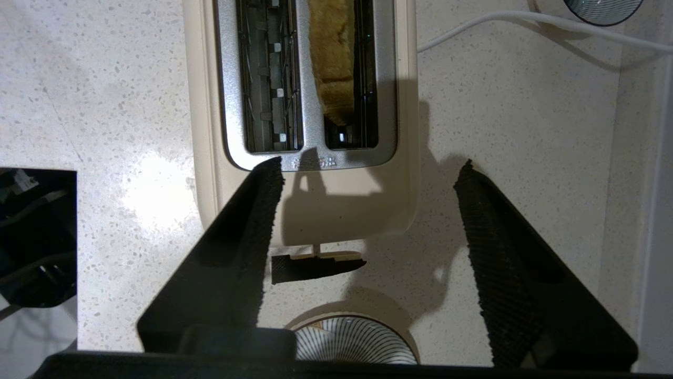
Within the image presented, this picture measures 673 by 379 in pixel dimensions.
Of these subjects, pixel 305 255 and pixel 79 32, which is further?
pixel 79 32

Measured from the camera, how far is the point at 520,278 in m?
0.078

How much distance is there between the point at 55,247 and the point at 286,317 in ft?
2.741

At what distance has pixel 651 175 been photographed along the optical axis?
1.268 ft

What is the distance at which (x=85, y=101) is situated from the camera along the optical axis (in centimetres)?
29.6

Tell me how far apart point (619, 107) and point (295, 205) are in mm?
451

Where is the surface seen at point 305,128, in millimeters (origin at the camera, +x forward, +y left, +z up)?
(180, 17, 34)

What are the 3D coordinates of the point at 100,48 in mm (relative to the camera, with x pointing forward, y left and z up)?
(295, 210, 126)

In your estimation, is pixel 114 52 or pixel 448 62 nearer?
pixel 114 52

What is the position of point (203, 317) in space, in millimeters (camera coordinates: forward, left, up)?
(66, 26, -25)

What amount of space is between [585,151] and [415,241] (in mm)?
244

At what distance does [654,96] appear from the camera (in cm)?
38.2

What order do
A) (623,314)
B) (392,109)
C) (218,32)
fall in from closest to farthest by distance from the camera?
(218,32) → (392,109) → (623,314)

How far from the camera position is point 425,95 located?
361 mm

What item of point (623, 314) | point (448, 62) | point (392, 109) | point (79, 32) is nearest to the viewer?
point (392, 109)

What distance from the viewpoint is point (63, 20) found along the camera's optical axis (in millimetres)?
288

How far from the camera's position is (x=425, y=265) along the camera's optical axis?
1.240ft

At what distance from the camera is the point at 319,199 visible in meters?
0.181

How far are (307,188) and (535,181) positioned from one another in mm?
333

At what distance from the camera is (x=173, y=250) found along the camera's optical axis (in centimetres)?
32.2

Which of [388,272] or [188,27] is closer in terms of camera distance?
[188,27]

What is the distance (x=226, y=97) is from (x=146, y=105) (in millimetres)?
185

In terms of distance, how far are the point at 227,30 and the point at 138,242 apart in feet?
0.775
